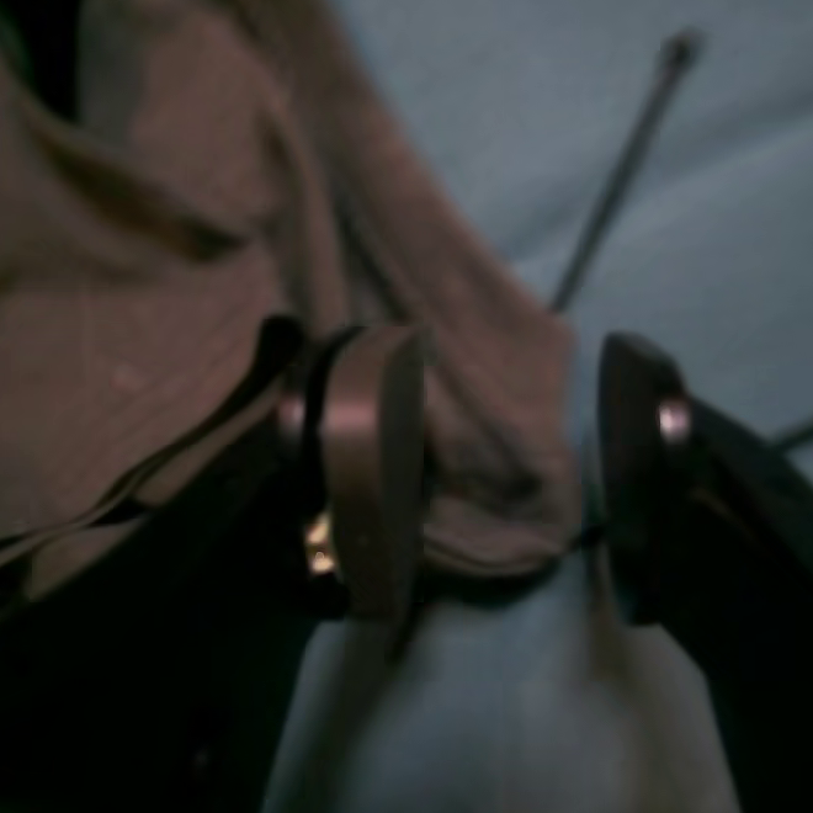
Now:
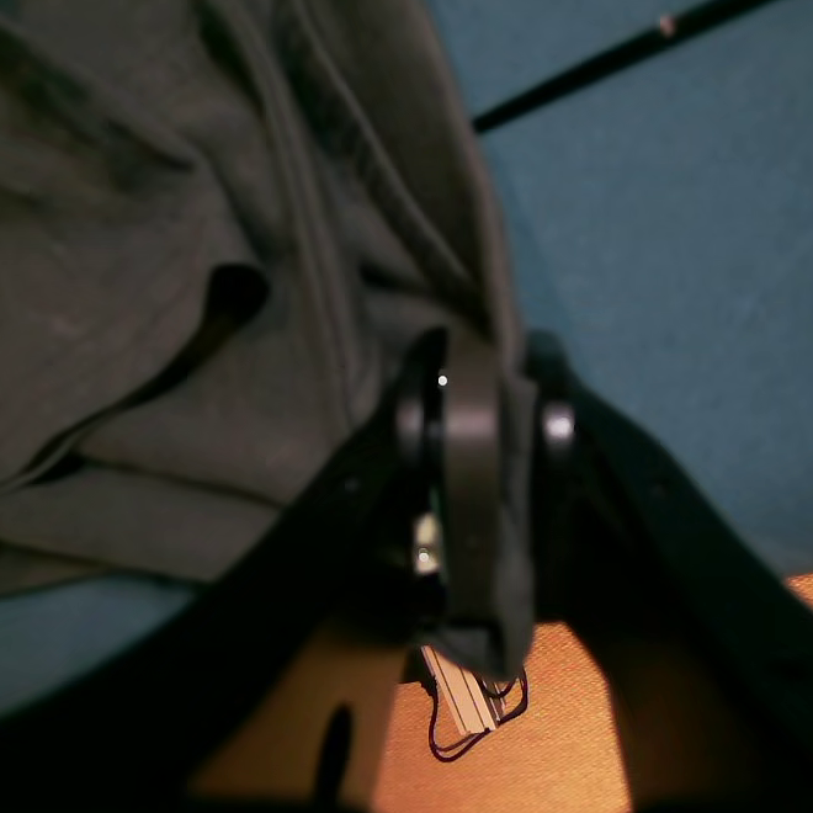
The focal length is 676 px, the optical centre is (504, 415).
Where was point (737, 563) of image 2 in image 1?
on the gripper
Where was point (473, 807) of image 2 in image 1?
out of view
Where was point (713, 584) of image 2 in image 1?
on the gripper
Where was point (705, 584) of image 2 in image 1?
on the gripper
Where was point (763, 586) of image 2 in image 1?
on the gripper
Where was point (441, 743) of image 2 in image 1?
out of view
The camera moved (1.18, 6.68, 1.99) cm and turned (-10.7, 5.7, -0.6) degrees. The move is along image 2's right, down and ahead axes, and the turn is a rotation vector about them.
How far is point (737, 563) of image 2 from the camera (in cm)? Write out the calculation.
Match in image 1: it moves with the camera, so can't triangulate
Depth by eye ≈ 6.8 cm
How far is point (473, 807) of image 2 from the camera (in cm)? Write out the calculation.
Match in image 1: out of view, so can't triangulate
Depth by eye ≈ 105.0 cm
